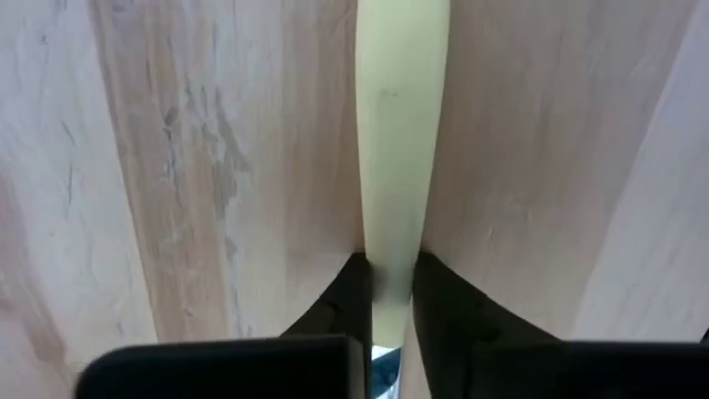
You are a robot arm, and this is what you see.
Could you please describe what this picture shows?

A black gripper is closed around the end of a long, smooth, cream-coloured object above a wood-grain surface.

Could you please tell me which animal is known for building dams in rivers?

Beavers are known for building dams in rivers.

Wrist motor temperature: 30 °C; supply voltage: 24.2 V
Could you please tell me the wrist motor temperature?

30 °C

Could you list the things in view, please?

Long cream object, black gripper fingers, wood-grain surface

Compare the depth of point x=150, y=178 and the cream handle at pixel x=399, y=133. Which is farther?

point x=150, y=178

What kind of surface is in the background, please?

It is a pale brown surface with a wood-grain pattern.

